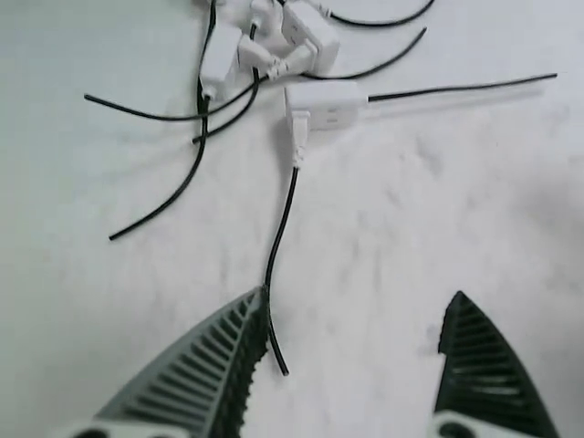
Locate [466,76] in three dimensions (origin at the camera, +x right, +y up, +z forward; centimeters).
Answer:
(12.4, 9.3, 28.0)

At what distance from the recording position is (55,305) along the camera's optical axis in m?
0.240

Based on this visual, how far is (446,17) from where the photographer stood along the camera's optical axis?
301 millimetres

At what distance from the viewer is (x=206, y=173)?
0.874 ft

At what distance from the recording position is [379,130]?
271 millimetres

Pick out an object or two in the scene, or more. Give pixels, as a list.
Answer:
- black cord [277,239]

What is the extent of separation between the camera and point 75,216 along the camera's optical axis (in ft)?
0.860

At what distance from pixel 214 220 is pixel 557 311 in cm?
19.6

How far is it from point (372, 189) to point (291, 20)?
135mm

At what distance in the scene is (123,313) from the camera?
0.235 meters

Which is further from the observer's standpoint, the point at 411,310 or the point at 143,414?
the point at 411,310

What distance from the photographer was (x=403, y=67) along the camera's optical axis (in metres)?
0.287

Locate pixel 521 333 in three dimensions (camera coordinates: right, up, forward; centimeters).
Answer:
(12.5, -6.2, 21.8)

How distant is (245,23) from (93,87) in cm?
12.1

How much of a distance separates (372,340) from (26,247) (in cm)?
21.3

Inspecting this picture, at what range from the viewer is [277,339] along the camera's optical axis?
0.222 meters
